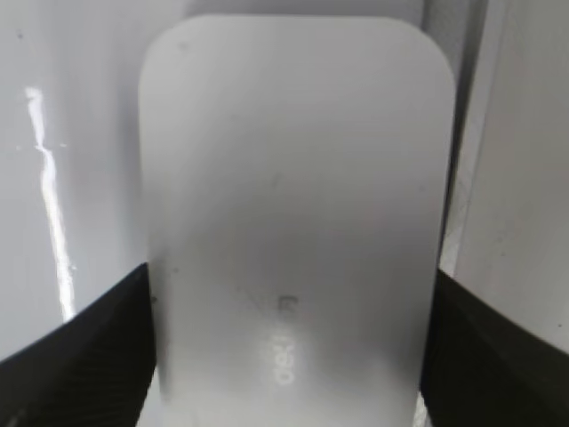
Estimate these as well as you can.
How far is the eraser @ <299, 205> from where the picture was taken? Roughly is fine. Say it as you would aloud. Nine centimetres.
Please compute the straight-line distance between the eraser @ <299, 205> and the point at <380, 392>. Roughly is fine. Say it as you would aloud. Five centimetres.
The point at <29, 183> or the point at <376, 101>, which one's closer? The point at <376, 101>.
Using depth, how far is the point at <29, 183> from the point at <296, 14>? Roughly is fine. Say it as you would aloud. Nine centimetres.
How much distance lies between the point at <376, 101> and the point at <474, 75>, point to point? Roughly is fine. Say it as you would aloud. Four centimetres.
quick q: the point at <474, 75> under 5 centimetres from the cam? No.
How much is the distance from the point at <251, 192> to the point at <258, 333>? Roughly is fine. Say it as you would aloud. Three centimetres.
